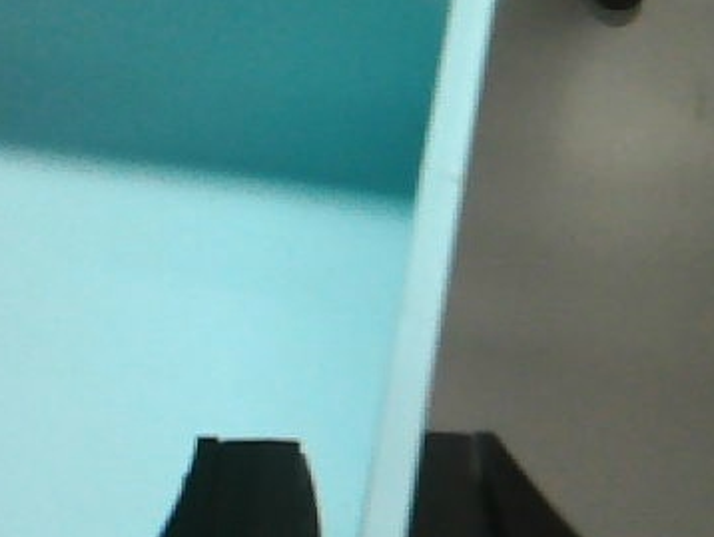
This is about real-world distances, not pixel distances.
* **distance the spot at pixel 693,378 to the spot at pixel 379,442:** 121 cm
* **distance the spot at pixel 643,490 to the spot at pixel 701,222:** 34 cm
* **distance the spot at pixel 641,268 to the spot at pixel 641,110:** 28 cm
* **how much farther the spot at pixel 537,474 is than the spot at pixel 379,442:** 114 cm
